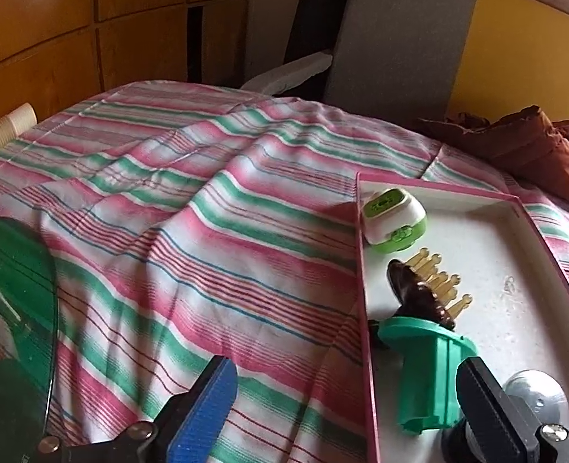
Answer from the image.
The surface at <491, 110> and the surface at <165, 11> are 101.8 centimeters apart.
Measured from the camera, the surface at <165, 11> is 87.8 centimeters away.
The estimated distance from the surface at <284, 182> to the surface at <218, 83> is 105.1 centimeters.
